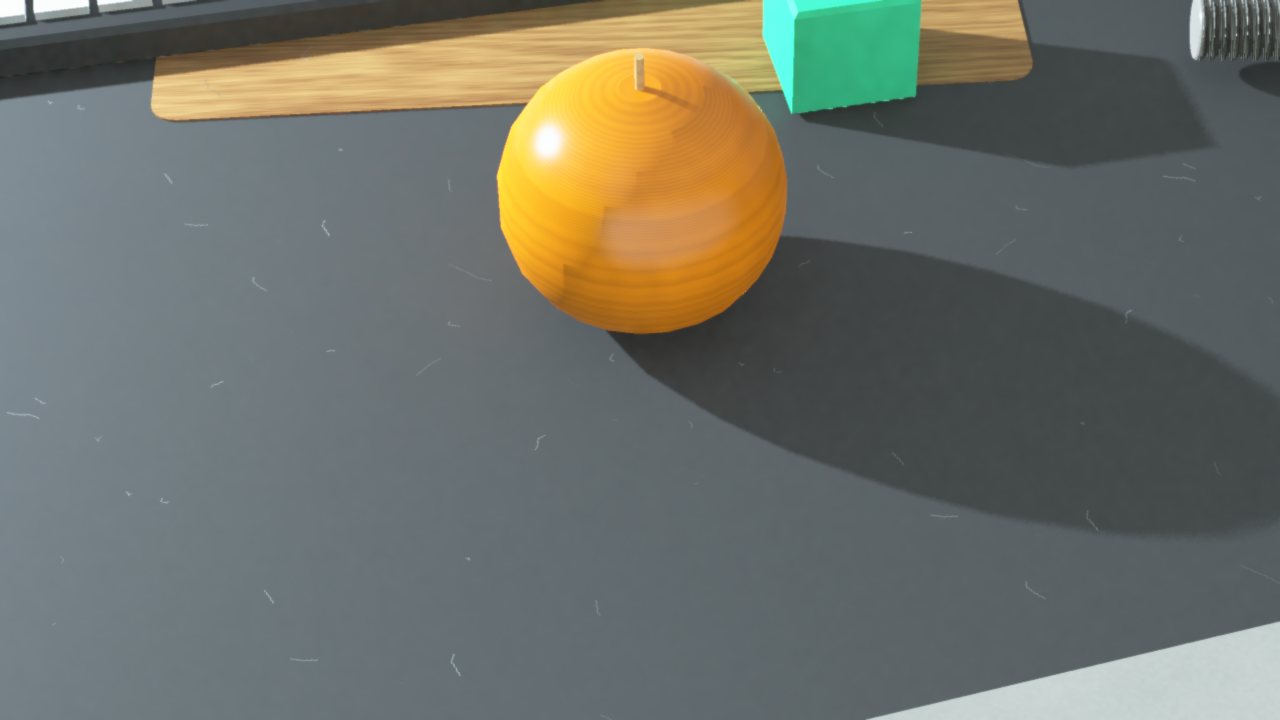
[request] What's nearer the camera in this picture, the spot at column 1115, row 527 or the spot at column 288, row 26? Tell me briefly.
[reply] The spot at column 1115, row 527 is nearer the lens.
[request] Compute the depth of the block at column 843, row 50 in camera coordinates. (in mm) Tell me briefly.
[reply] Close to 803 mm.
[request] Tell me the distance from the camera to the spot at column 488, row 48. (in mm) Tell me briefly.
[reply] The depth is 843 mm.
